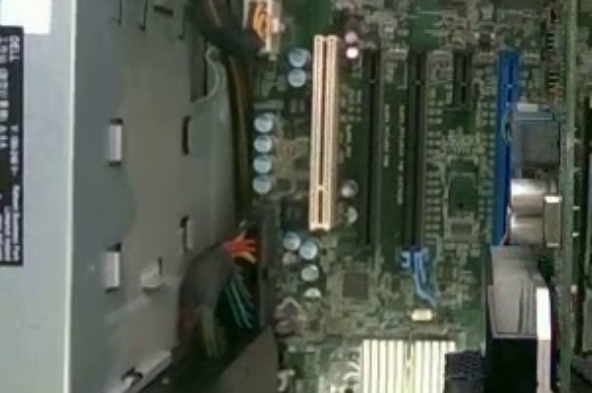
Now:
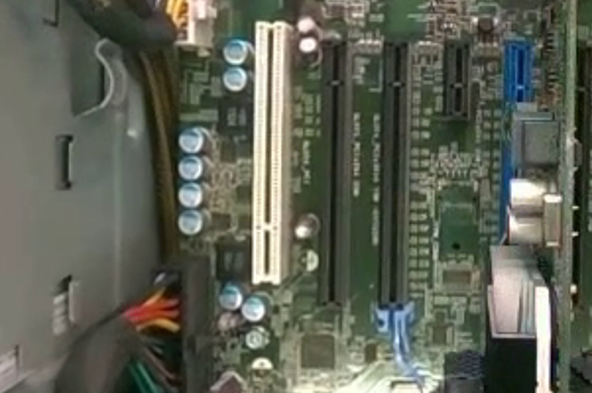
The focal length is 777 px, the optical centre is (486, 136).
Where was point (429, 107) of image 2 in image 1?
[442, 100]
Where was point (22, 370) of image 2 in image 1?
[164, 275]
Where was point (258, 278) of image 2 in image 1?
[314, 225]
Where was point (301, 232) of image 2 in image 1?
[345, 193]
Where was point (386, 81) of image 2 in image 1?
[410, 80]
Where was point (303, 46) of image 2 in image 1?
[348, 53]
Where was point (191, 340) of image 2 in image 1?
[264, 271]
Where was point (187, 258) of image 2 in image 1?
[260, 210]
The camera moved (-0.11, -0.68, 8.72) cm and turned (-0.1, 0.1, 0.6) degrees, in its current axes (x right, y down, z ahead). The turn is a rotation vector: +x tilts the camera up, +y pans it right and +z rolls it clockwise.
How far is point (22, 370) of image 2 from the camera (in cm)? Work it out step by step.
In image 1: (164, 275)
Lens distortion: too large to triangulate
Estimated depth ≈ 18.8 cm
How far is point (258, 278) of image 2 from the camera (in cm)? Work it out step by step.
In image 1: (314, 225)
Lens distortion: small
With the camera's turn undone = (314, 225) rotated by (0.1, -0.1, -0.6) degrees = (314, 225)
Shift in x = 314 − 258 = 56 px
Pixels from centre = 314 − 486 = -172 px
Depth = (focal length × move right − pixels from centre × move ahead) / shift = (777 × (-0.11) − (-172) × 8.72) / 56 = (-85.47 − (-1499.84)) / 56 = 1414.37 / 56 = 25.3 cm
